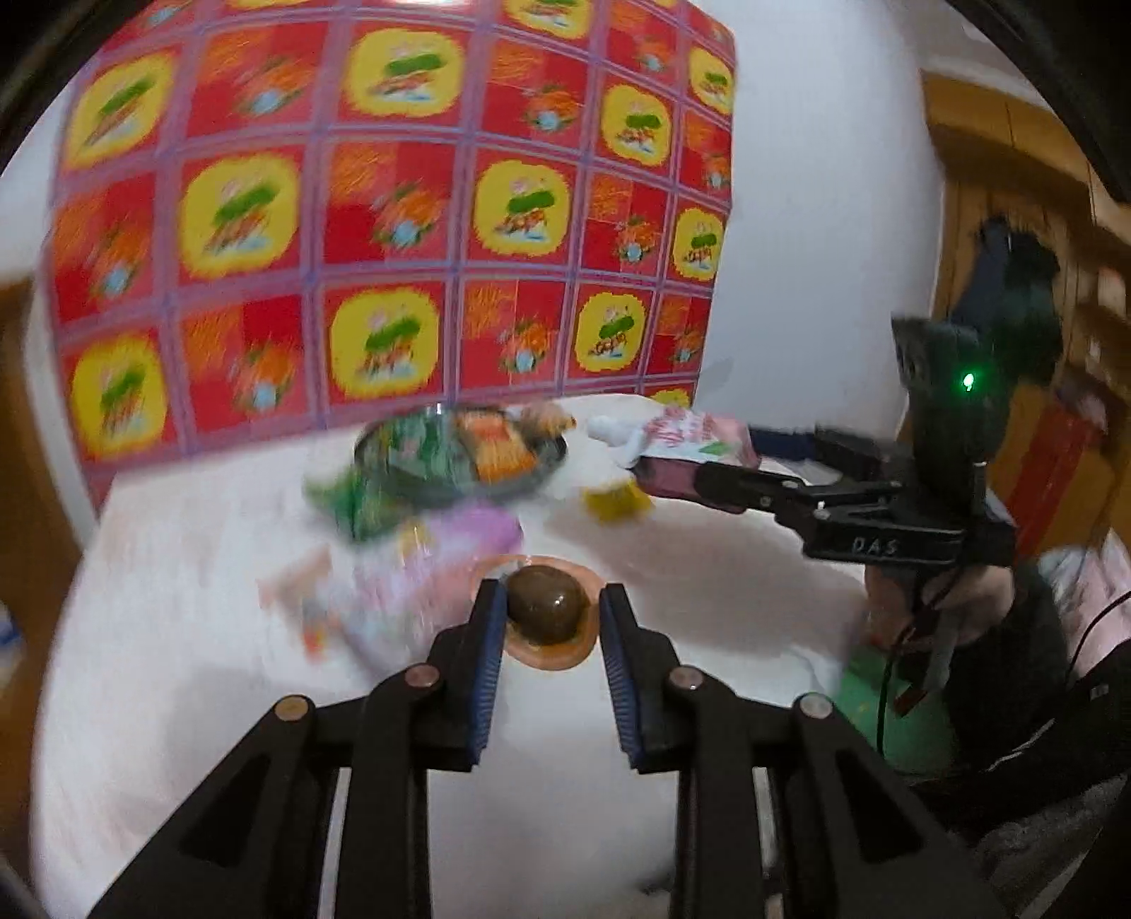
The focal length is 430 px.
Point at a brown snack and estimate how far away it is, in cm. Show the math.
Position in the image: (548, 604)
Endpoints: (545, 565), (550, 644)
Span in pixels = √((550 - 545)² + (644 - 565)²) = 79 px
Physical span ≈ 2.4 cm
Depth = focal length · physical span / span in pixels = 430 · 2.4 / 79 = 13.1 cm
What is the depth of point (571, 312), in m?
0.497
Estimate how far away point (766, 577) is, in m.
0.256
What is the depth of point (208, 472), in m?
0.299
